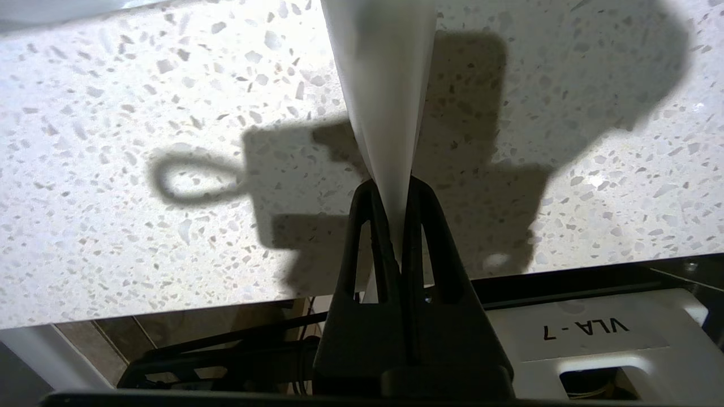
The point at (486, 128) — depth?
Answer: 12.7 cm
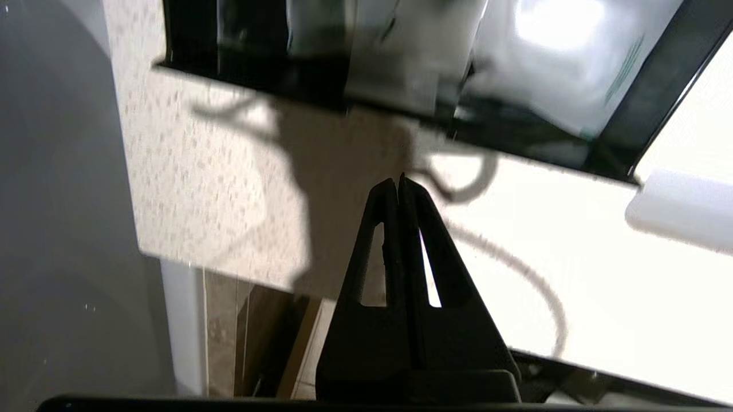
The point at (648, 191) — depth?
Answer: 21.6 cm
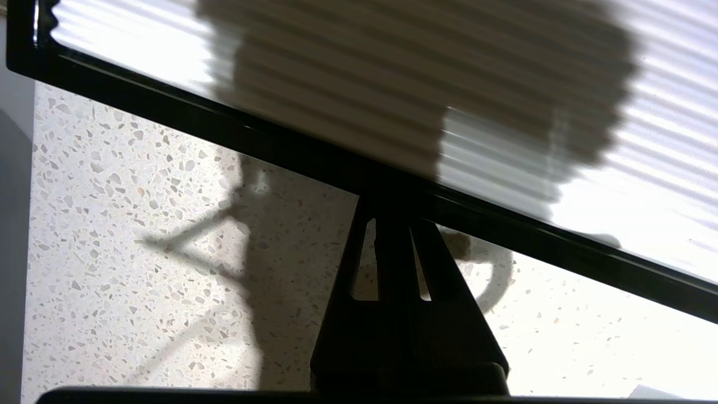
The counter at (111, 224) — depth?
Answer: 17.5 cm
